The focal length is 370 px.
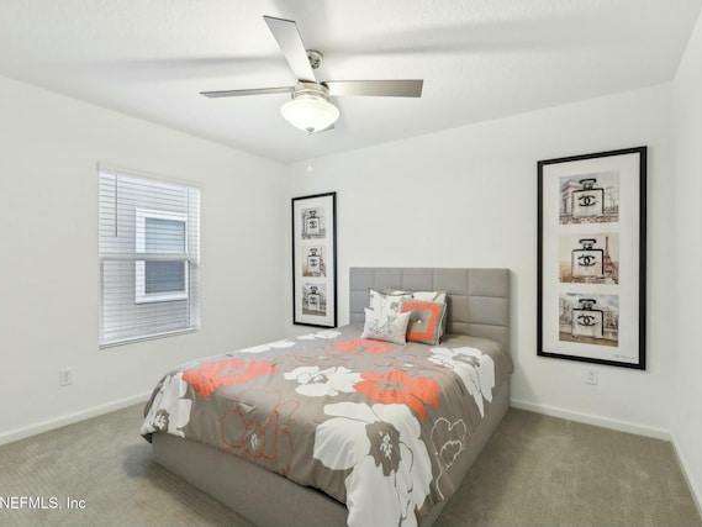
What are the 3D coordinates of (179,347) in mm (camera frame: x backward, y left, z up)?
(-3579, 1698, -829)

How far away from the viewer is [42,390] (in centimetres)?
266

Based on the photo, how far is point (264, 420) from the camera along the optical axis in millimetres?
1706

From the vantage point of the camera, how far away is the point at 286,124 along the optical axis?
3.31 metres

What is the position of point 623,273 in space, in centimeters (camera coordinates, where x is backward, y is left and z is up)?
(-271, -199, -7)

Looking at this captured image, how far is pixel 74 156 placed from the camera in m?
2.82

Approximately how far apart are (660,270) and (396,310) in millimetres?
1885

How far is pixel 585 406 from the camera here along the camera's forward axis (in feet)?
9.48

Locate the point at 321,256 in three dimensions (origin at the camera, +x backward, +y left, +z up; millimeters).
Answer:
(-4384, 360, 90)

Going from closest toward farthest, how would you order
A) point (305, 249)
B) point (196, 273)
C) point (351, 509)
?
1. point (351, 509)
2. point (196, 273)
3. point (305, 249)

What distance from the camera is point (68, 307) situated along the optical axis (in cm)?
279

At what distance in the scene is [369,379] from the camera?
2057 millimetres

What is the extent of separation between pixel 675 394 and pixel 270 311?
12.4 ft

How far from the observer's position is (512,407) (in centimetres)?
317

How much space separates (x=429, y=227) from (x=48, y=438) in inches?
137

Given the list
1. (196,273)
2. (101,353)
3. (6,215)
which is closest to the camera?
(6,215)

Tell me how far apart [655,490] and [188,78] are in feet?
12.3

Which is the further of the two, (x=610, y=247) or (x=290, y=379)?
(x=610, y=247)

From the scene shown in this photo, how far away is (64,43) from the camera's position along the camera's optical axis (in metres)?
2.07

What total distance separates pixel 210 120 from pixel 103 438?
264cm

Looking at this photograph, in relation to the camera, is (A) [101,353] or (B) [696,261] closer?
(B) [696,261]

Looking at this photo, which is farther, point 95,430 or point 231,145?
point 231,145

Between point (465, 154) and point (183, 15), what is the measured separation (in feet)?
8.09
